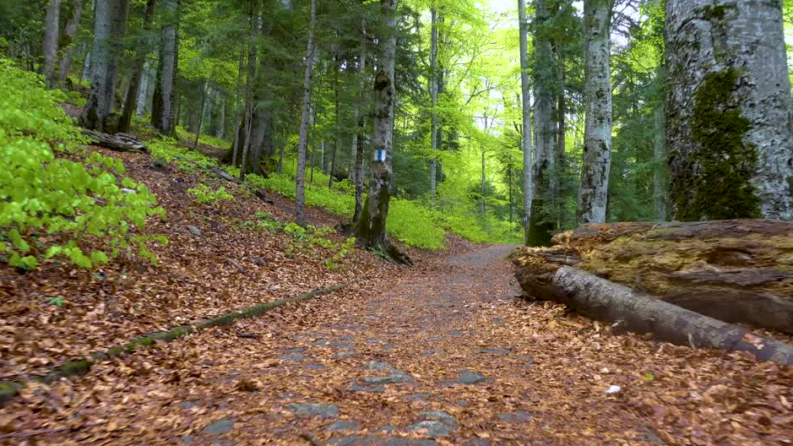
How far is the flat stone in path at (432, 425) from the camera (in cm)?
266.0
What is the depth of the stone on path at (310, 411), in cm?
295.1
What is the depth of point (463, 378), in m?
3.550
